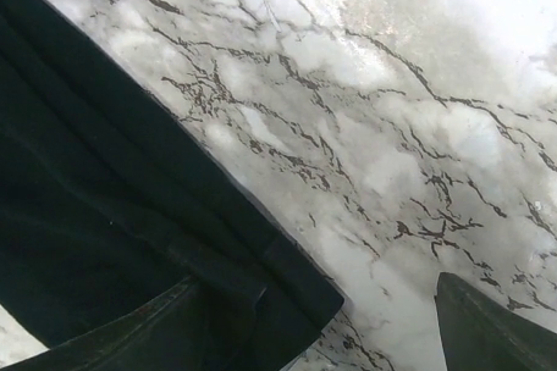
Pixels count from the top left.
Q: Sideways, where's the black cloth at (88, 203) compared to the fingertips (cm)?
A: It's 7.9 centimetres left.
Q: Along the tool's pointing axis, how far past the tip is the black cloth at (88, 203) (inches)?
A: It's 1.1 inches.
